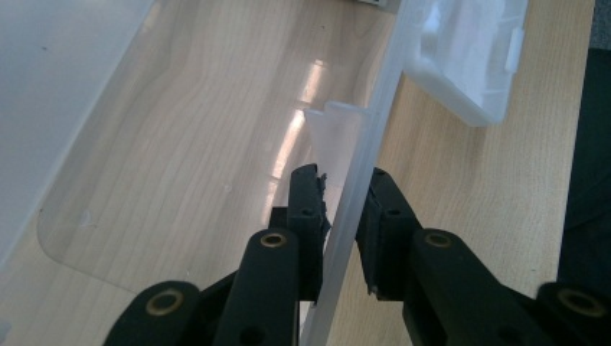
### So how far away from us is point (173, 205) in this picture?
roughly 188 mm

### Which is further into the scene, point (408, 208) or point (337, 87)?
point (337, 87)

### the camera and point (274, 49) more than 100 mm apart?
yes

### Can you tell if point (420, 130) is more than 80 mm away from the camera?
yes

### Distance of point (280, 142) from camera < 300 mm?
yes

